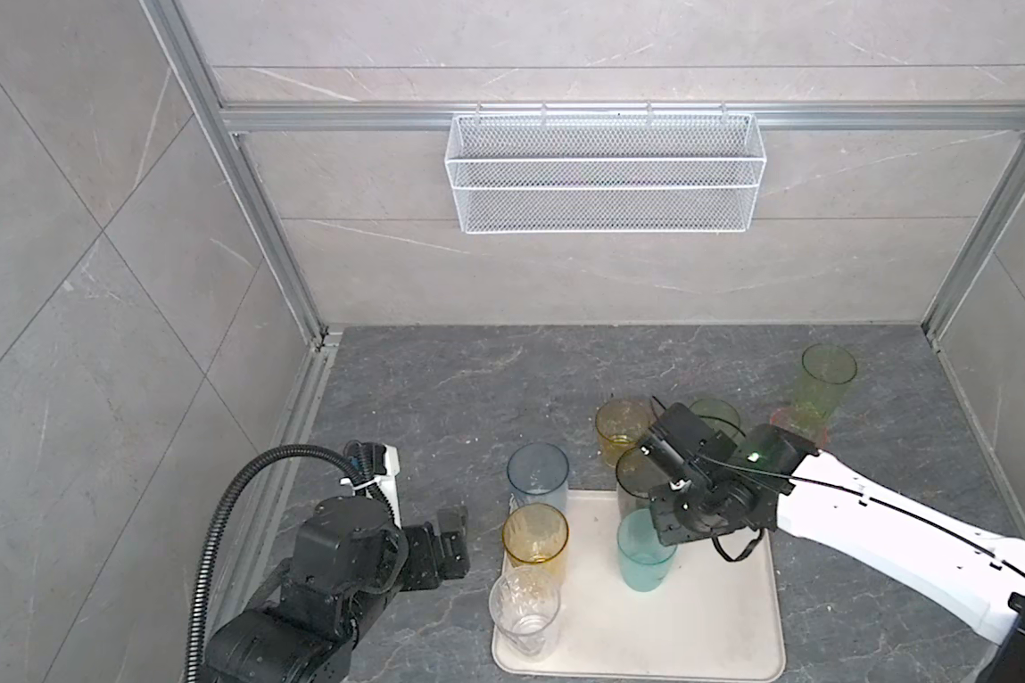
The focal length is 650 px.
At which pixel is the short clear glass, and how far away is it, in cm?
(524, 597), 84.9 cm
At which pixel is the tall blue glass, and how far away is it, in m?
(539, 464), 0.874 m
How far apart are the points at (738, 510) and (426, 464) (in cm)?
62.6
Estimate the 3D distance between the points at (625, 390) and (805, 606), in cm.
45.0
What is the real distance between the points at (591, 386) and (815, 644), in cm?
53.7
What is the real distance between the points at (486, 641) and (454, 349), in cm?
54.6
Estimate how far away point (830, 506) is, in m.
0.517
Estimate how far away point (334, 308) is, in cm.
124.3
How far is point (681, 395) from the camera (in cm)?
113.9
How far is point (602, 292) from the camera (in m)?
1.208
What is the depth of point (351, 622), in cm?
51.0
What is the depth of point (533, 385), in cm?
115.0
